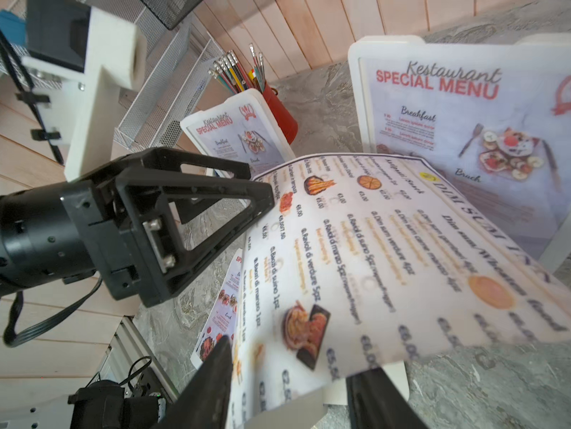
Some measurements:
Operator: in gripper-cam coordinates, is the Dim Sum Inn menu located at (383, 274) an up move or a down move?
Robot: Up.
Operator: Is the Dim Sum Inn menu located at (383, 274) on the gripper's right or left side?
Robot: Right.
Operator: What is the depth gap between the gripper fingertips and the Dim Sum Inn menu located at (383, 274), along the approach direction only? Roughly is fine.
Robot: About 2cm.
